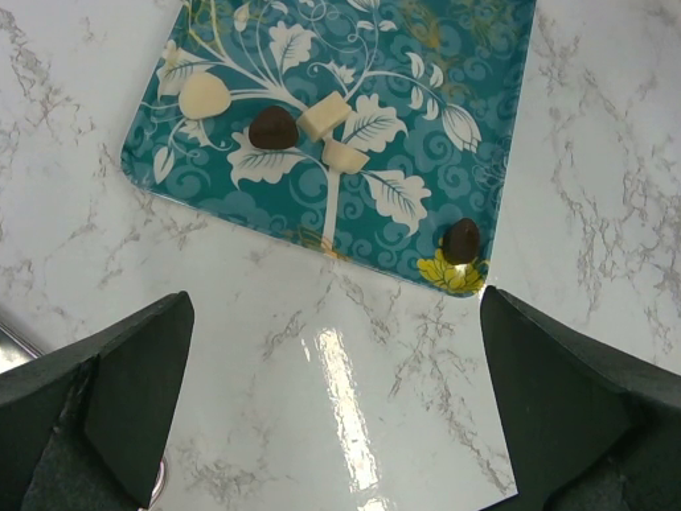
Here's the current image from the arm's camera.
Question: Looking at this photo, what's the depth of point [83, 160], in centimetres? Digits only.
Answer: 32.5

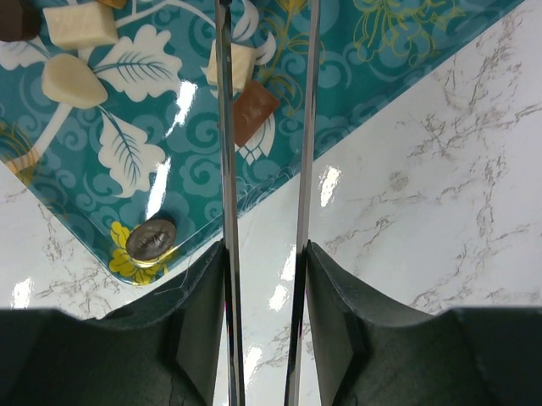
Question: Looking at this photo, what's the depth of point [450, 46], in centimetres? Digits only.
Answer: 18.6

